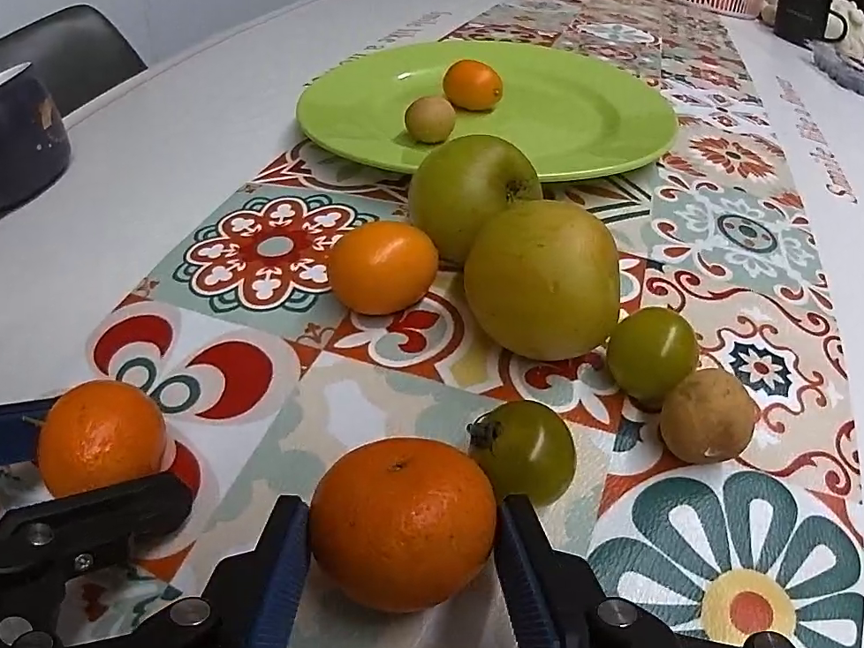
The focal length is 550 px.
1. To make the orange at pixel [405, 510]'s bounding box enclose the dark blue mug as well, do you extend it on the right or left side?
Left.
2. A pointer held at the dark blue mug should indicate the orange at pixel [405, 510]. Which way in the image does it aim horizontally, left or right?
Right.
3. Is a right pan the correct fix for the brown fruit at pixel [710, 415] being off-centre?
Yes.
4. In a depth image where larger numbers mean farther from the camera, which would have the smaller value, the brown fruit at pixel [710, 415] or the dark blue mug?
The brown fruit.
5. In standard image coordinates, where y grows downward, which of the dark blue mug or the brown fruit at pixel [710, 415] has the smaller y value?
The dark blue mug.
